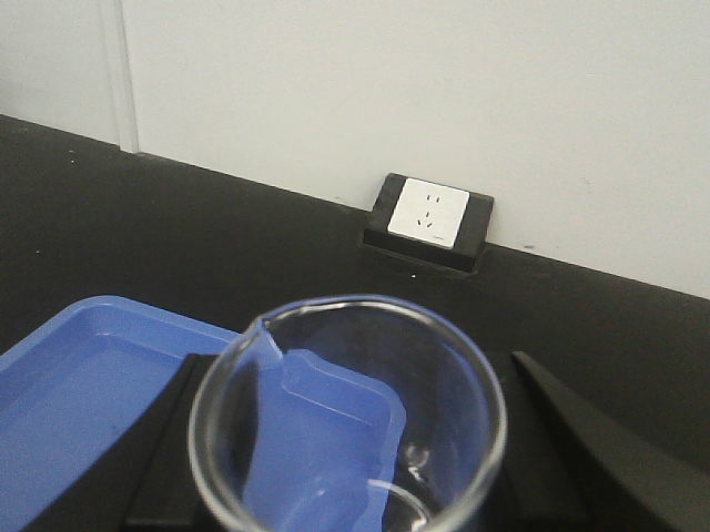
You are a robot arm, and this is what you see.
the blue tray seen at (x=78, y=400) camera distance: 45.3 cm
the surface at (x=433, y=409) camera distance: 11.3 cm
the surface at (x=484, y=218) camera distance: 69.6 cm
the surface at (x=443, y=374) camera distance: 11.3 cm
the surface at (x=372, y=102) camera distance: 71.4 cm
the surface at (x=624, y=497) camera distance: 7.0 cm
